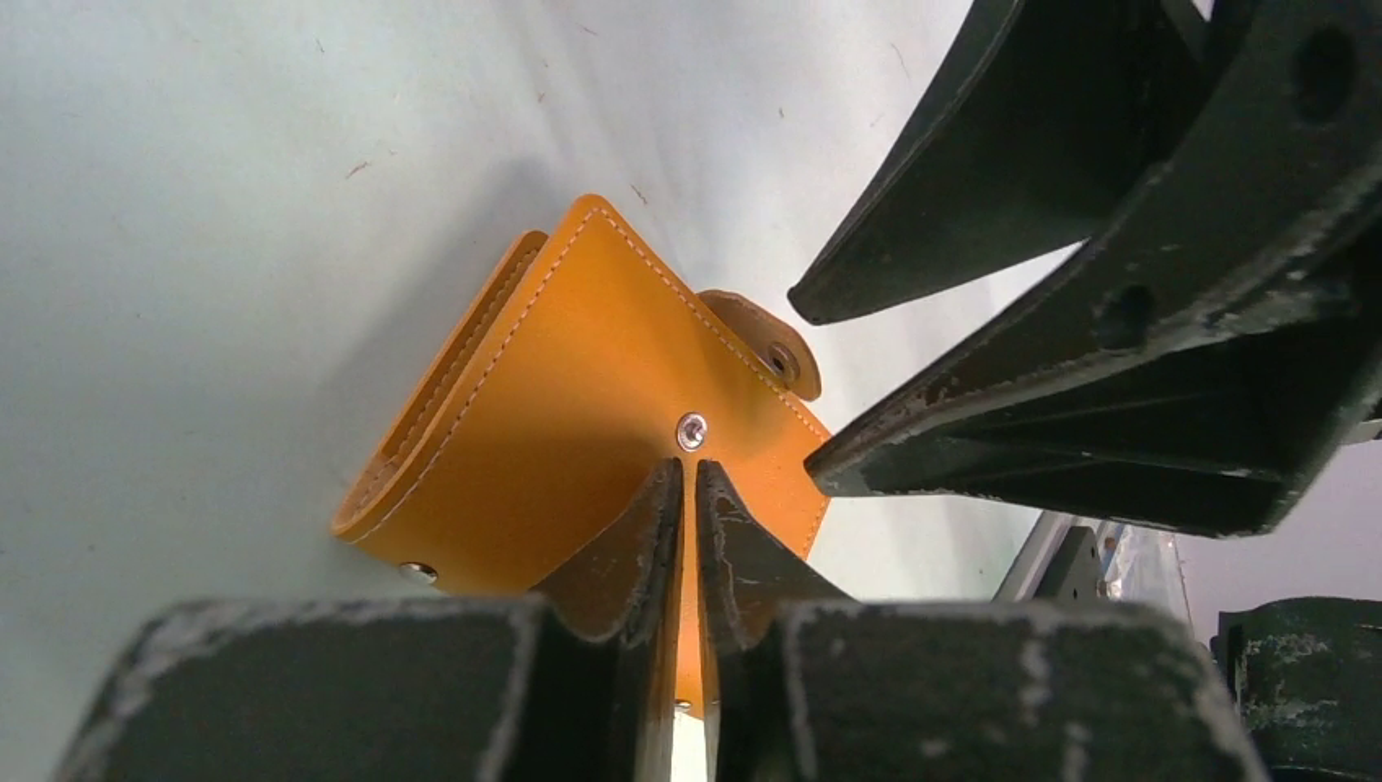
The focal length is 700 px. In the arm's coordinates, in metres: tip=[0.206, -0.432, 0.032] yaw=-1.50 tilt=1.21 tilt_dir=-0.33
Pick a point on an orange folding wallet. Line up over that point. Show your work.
Orange folding wallet: at (592, 351)
Going straight down, the gripper lands at: (613, 480)
Gap right in the picture ≈ -0.025 m
Gap up in the picture ≈ 0.024 m
Picture right, in the arm's axes = (cos(yaw), sin(yaw)) = (cos(-1.50), sin(-1.50)) = (0.071, -0.997)
Picture up, in the arm's axes = (-sin(yaw), cos(yaw)) = (0.997, 0.071)
Move = gap right · picture right + gap up · picture up = -0.025 · (0.071, -0.997) + 0.024 · (0.997, 0.071) = (0.022, 0.027) m
Target = tip + move = (0.206, -0.432) + (0.022, 0.027) = (0.228, -0.405) m
Length of the move = √(0.022² + 0.027²) = 0.035 m
Lined up before the move (within 0.02 m)? 0.035 ≥ 0.02, so no
